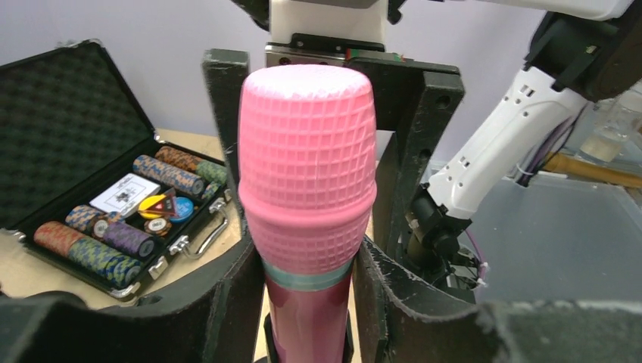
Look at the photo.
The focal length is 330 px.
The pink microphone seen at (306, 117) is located 8.0 centimeters from the end effector's fingertips.
